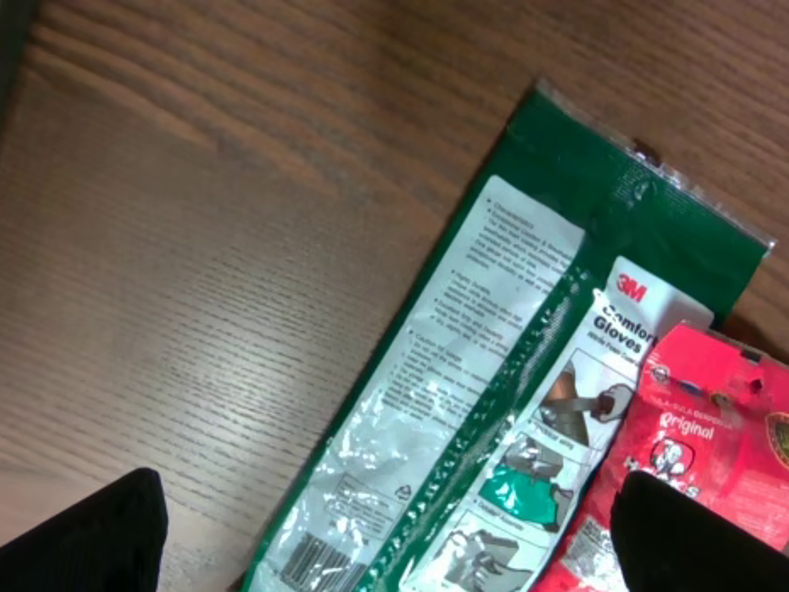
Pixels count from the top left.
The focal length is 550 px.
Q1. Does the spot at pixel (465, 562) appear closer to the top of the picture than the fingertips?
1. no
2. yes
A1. 1.

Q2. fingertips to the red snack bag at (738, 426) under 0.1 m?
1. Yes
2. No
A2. 2.

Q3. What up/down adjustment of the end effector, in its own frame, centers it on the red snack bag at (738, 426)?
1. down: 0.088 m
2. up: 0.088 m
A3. 1.

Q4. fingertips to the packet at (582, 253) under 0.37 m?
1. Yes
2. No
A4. 1.

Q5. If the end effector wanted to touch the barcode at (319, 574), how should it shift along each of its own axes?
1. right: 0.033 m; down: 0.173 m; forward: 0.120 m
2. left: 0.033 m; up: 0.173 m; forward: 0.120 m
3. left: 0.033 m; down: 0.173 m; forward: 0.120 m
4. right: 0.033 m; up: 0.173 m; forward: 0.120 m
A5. 3.

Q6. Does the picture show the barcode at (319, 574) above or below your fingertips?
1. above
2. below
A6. 2.

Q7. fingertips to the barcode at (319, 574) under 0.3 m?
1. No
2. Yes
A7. 2.

